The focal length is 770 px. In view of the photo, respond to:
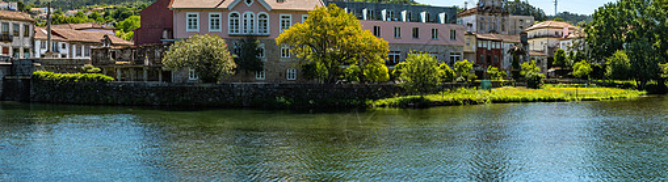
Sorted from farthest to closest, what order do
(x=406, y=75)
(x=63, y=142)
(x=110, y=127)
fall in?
(x=406, y=75) > (x=110, y=127) > (x=63, y=142)

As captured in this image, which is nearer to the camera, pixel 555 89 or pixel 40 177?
pixel 40 177

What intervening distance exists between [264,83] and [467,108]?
53.6 feet

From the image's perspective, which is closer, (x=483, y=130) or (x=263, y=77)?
(x=483, y=130)

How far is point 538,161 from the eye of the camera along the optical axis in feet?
97.6

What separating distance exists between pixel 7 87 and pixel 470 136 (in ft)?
157

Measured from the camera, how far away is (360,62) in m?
61.4

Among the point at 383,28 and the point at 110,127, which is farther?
the point at 383,28

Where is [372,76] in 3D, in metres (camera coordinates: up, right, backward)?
(1.12, 3.03, -59.88)

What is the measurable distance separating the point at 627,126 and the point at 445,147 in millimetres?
15071

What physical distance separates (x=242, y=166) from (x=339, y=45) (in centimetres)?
3151

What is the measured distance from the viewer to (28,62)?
70.5m

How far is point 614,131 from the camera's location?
1586 inches

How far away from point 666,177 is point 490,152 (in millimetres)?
8268

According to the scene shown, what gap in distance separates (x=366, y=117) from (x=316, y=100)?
8.84 metres

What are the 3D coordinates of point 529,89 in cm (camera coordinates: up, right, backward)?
(11, 1826, -7058)

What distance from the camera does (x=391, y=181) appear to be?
83.3 ft

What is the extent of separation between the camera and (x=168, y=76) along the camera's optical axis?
67.9 m

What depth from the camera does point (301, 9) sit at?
68.0 meters

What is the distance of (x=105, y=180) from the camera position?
26.6m

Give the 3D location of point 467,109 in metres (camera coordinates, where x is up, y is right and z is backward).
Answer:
(-1.36, 9.93, -56.46)

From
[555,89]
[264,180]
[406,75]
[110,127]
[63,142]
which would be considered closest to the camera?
[264,180]

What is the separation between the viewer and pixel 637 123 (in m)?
44.6
